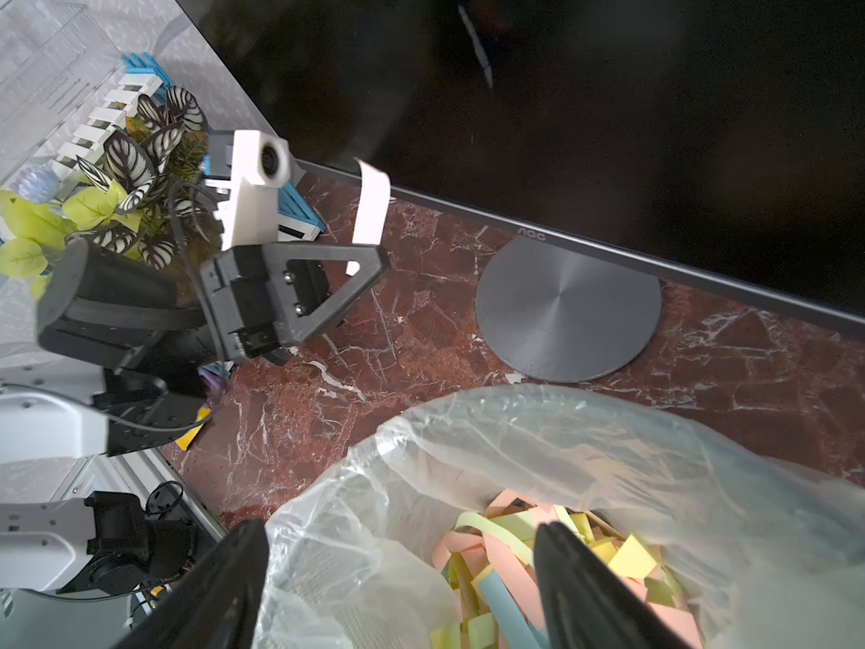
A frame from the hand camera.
> How far does the hand have to reach forward to get level with the pinkish sticky note at pixel (515, 577) (millimetres)?
Something like 112 millimeters.
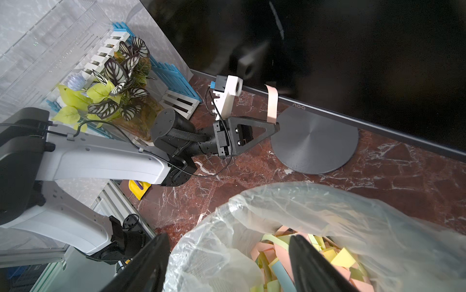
> How far does the hand have to reach forward to get level with the pinkish sticky note at pixel (282, 253) (millimetres)?
Something like 119 millimeters.
